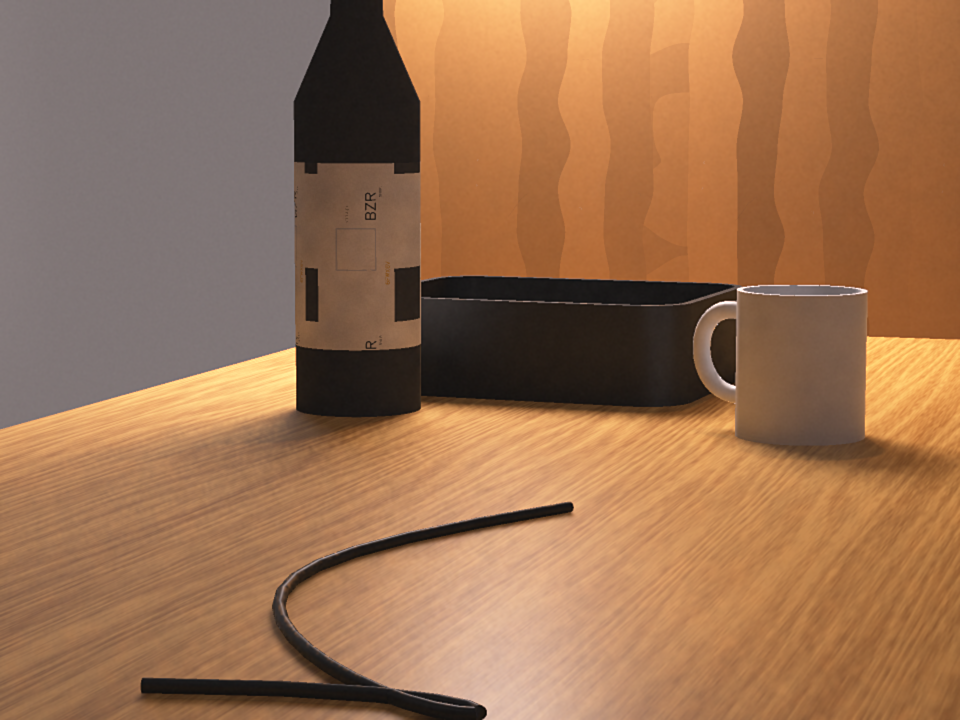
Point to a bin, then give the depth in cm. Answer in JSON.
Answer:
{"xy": [570, 339], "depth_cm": 143.6}

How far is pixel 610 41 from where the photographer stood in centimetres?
186.9

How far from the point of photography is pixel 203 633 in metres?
0.832

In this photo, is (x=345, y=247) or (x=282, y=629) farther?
(x=345, y=247)

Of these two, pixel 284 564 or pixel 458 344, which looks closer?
pixel 284 564

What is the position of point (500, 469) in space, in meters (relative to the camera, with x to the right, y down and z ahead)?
(0.010, 0.056, 1.191)

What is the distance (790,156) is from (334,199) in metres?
0.577

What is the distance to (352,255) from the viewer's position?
53.89 inches

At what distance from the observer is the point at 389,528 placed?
1031mm

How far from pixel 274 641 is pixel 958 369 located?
90.0 cm

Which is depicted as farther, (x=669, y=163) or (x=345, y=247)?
(x=669, y=163)

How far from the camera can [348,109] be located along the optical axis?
4.458 ft

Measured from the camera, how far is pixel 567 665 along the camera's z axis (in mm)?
787

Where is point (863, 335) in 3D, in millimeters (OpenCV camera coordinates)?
(212, -14, 1284)

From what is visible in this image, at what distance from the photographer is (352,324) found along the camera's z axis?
1373 mm

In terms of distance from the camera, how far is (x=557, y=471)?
1.185m

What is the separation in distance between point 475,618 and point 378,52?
588 millimetres

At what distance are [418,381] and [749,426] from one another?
0.222 metres
